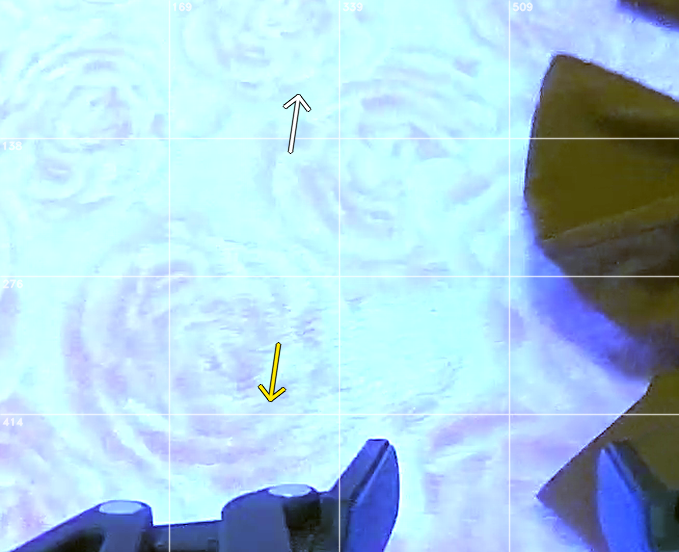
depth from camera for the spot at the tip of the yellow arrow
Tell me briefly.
Somewhere near 27.9 centimeters.
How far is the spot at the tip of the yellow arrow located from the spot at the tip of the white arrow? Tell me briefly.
Close to 15.8 centimeters.
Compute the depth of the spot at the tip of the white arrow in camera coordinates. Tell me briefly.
36.8 centimeters, roughly.
